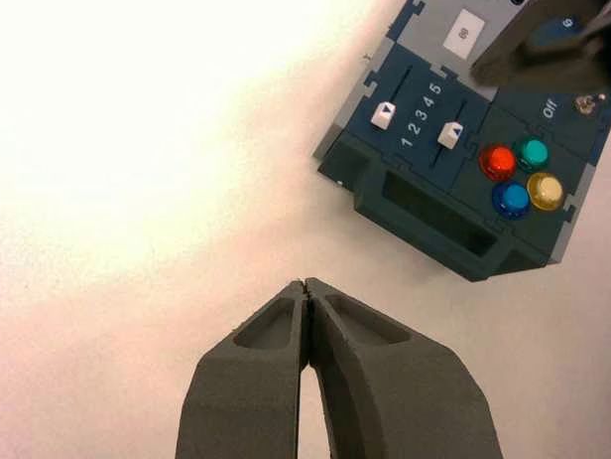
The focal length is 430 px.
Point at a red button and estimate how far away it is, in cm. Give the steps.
Position in the image: (498, 163)
Endpoints: (479, 163), (515, 163)
Span in pixels = 515 − 479 = 36 px
Physical span ≈ 2.8 cm
Distance = focal length × physical span / span in pixels = 430 × 2.8 / 36 = 33.4 cm
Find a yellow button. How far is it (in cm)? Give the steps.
Position in the image: (545, 188)
Endpoints: (538, 173), (552, 209)
Span in pixels = √((552 − 538)² + (209 − 173)²) = 39 px
Physical span ≈ 3.2 cm
Distance = focal length × physical span / span in pixels = 430 × 3.2 / 39 = 35.3 cm
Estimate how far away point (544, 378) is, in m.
0.416
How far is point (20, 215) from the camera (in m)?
0.377
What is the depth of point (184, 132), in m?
0.417
